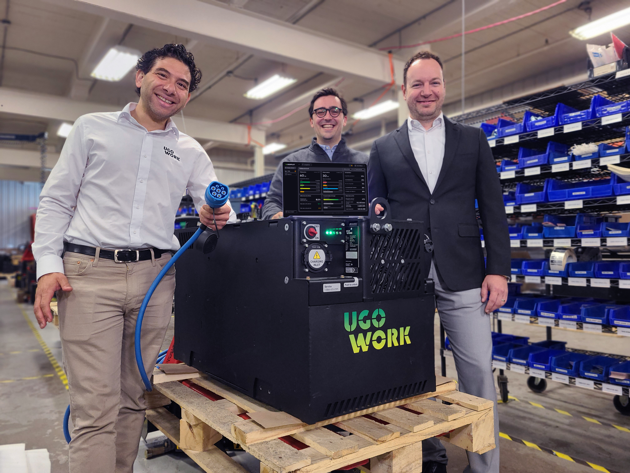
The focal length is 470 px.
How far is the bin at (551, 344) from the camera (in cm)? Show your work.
Opposite edges: (531, 343), (565, 347)
Physical size ≈ 18.6 cm
Size in the image = √((565 - 531)² + (347 - 343)²) = 34 px
Depth = focal length × physical size / size in the image = 470 × 18.6 / 34 = 257.1 cm
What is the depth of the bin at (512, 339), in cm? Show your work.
Opposite edges: (491, 338), (529, 337)
Physical size ≈ 21.7 cm
Size in the image = √((529 - 491)² + (338 - 337)²) = 38 px
Depth = focal length × physical size / size in the image = 470 × 21.7 / 38 = 268.4 cm
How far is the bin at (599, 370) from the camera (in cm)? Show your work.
Opposite edges: (579, 375), (619, 360)
Physical size ≈ 19.5 cm
Size in the image = √((619 - 579)² + (375 - 360)²) = 43 px
Depth = focal length × physical size / size in the image = 470 × 19.5 / 43 = 213.1 cm
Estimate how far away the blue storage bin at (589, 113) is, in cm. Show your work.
Opposite edges: (558, 116), (613, 102)
Physical size ≈ 26.9 cm
Size in the image = √((613 - 558)² + (116 - 102)²) = 57 px
Depth = focal length × physical size / size in the image = 470 × 26.9 / 57 = 221.8 cm
